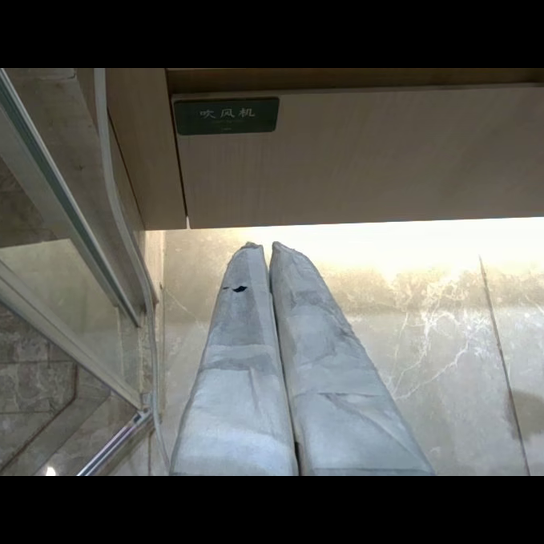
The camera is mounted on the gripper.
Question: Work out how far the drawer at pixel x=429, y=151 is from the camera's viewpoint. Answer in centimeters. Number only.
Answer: 60.2

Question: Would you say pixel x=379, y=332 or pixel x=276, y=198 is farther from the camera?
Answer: pixel x=379, y=332

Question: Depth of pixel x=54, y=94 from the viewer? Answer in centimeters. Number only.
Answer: 36.7

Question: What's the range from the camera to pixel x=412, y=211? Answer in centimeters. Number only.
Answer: 73.4

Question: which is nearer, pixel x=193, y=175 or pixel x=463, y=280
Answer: pixel x=193, y=175

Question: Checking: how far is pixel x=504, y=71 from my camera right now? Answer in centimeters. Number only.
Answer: 49.3

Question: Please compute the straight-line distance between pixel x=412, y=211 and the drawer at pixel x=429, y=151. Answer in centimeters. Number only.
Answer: 14.3

